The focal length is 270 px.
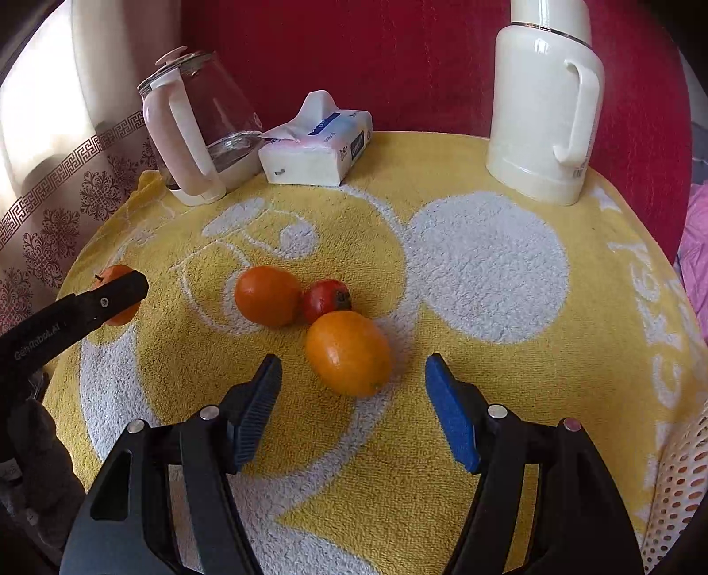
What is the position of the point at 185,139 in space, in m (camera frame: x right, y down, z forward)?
(-0.158, -0.144, 0.195)

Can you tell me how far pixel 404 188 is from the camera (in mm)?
245

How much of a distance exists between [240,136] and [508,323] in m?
0.337

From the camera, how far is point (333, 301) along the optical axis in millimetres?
144

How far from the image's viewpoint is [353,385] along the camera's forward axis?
116mm

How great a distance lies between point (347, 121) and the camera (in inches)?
10.45

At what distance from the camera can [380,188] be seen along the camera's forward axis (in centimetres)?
24.9

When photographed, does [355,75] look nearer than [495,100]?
No

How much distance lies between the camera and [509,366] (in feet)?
0.416

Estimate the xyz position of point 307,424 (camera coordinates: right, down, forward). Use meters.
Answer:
(-0.022, 0.068, 0.125)

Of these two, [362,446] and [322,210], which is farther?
[322,210]

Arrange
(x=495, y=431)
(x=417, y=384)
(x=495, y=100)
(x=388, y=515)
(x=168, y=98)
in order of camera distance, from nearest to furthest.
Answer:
1. (x=495, y=431)
2. (x=388, y=515)
3. (x=417, y=384)
4. (x=168, y=98)
5. (x=495, y=100)

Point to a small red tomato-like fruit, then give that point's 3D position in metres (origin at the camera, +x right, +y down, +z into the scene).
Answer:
(325, 299), at (-0.014, 0.005, 0.145)

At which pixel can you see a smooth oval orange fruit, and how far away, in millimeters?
(348,351), 116 millimeters

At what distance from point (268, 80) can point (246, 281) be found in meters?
0.715

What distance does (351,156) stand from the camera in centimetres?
26.9

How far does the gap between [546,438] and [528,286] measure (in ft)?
0.397

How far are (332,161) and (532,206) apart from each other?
19.8 cm

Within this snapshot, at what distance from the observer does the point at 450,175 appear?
25.5cm
